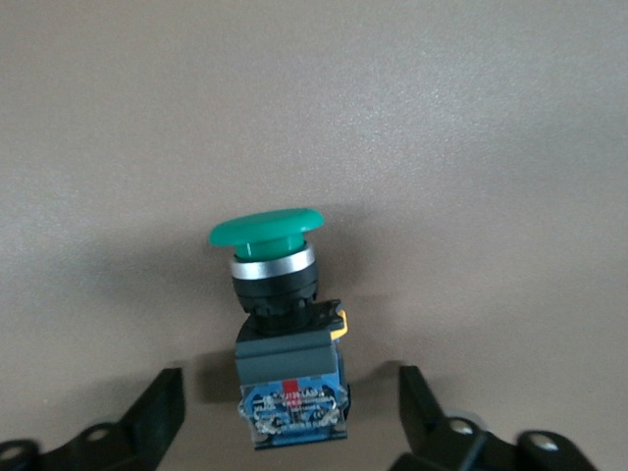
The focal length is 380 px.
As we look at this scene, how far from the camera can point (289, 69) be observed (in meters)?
0.141

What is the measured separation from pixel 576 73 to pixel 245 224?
5.23 inches

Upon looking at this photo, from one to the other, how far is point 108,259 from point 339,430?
10.9 cm

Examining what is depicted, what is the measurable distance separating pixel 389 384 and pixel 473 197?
81 millimetres

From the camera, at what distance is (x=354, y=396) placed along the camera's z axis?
155 mm

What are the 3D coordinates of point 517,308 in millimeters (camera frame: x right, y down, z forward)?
(80, 28, 149)

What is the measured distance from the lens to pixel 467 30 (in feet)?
0.453

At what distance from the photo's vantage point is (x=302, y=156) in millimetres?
145

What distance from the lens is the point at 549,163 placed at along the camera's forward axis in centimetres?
14.3

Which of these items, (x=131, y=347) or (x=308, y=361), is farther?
(x=131, y=347)

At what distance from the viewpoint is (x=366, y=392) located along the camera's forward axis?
155 mm

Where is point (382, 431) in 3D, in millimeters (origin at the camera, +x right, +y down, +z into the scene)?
(27, 81, 156)

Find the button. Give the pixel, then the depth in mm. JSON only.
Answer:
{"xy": [279, 314], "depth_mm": 127}

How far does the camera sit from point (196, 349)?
0.505 ft

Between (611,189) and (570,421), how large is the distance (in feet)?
0.310

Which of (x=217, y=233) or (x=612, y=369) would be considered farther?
(x=612, y=369)

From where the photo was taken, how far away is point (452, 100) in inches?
5.55
